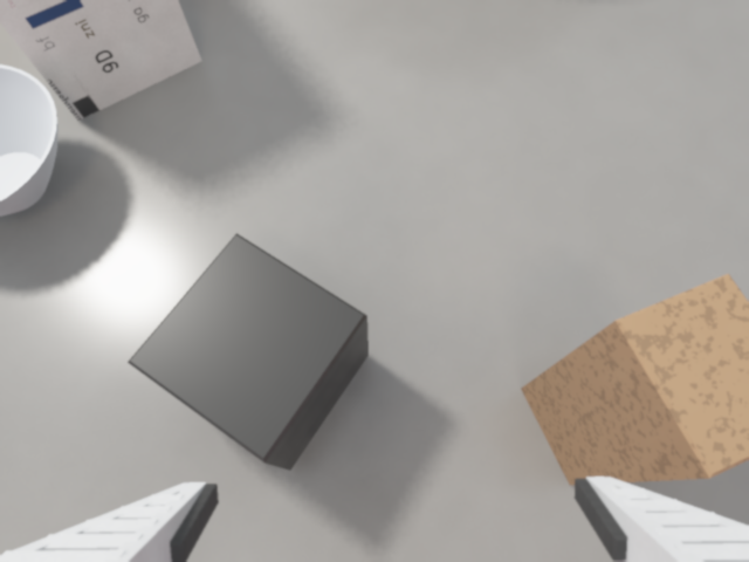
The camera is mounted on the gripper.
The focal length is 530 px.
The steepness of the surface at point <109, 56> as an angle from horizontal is 90°.
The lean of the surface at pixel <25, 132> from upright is 36°.
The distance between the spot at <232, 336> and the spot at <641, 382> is 4.8 inches.
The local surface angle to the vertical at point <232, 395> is 90°.
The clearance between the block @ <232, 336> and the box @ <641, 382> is 2.6 inches.
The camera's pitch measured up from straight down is 22°.
